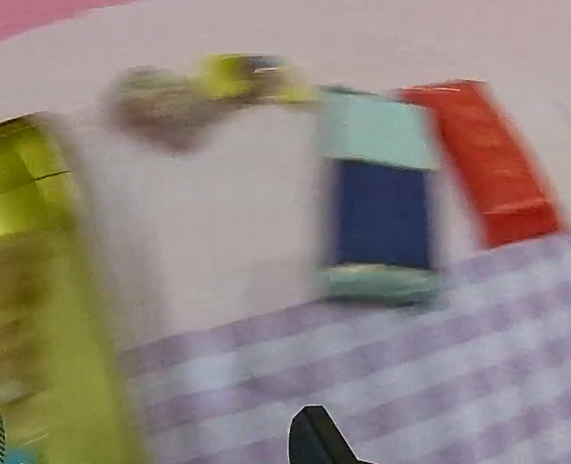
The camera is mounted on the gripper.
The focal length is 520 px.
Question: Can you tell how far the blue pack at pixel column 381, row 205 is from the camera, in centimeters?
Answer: 24.6 cm

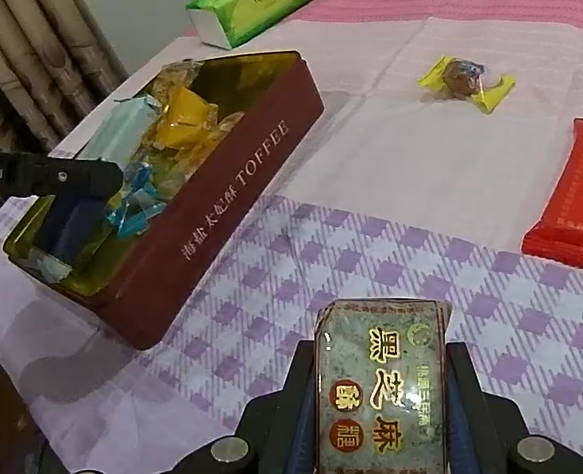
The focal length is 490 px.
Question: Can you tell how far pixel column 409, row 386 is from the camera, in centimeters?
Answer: 10.0 cm

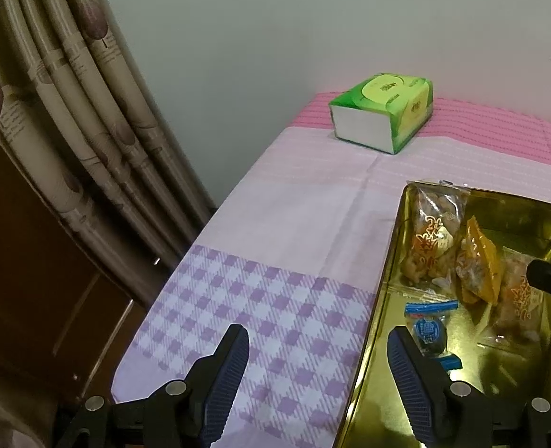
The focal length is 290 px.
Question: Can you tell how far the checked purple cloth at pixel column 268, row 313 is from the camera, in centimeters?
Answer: 24.6 cm

